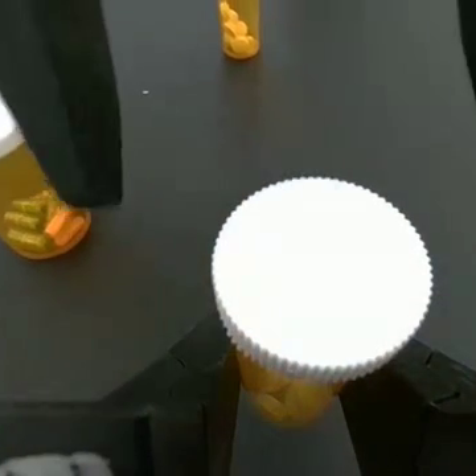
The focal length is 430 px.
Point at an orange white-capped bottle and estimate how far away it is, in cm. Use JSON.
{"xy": [320, 286], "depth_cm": 5.5}
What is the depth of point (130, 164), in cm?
21.3
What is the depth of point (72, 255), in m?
0.185
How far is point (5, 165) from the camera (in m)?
0.140
